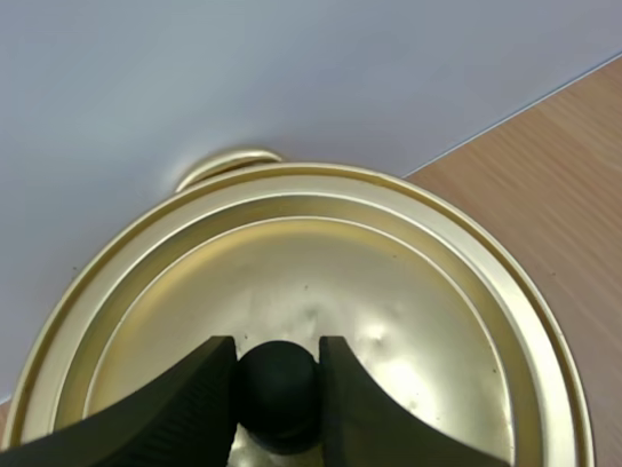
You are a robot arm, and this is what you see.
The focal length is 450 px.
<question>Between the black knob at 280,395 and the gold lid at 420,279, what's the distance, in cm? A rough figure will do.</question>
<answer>~6 centimeters.</answer>
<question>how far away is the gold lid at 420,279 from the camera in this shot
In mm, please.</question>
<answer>~151 millimeters.</answer>
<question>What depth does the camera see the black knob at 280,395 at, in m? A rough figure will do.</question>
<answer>~0.11 meters.</answer>
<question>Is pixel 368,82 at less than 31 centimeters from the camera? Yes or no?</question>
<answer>Yes.</answer>
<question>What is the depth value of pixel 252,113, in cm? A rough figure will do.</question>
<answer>~17 centimeters.</answer>
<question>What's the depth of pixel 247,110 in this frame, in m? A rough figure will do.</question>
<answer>~0.17 meters.</answer>
